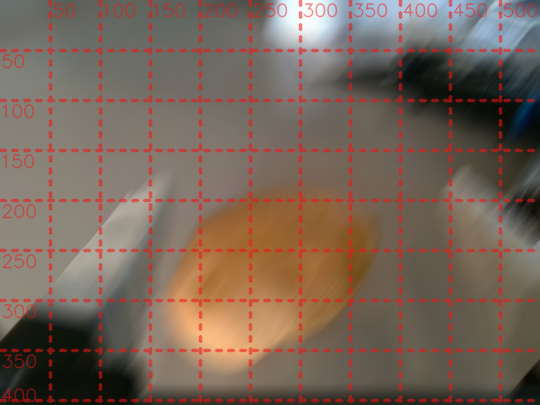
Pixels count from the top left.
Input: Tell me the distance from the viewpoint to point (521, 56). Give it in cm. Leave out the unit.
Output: 33.7
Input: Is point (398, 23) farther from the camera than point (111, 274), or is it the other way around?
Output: point (398, 23)
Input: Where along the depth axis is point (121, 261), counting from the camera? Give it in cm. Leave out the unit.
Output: 8.5
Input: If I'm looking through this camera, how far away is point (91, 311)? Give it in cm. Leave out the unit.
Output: 7.2
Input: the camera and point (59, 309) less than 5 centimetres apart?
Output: No
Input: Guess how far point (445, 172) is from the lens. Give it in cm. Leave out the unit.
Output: 25.8
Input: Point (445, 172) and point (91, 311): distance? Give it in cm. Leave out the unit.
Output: 25.1
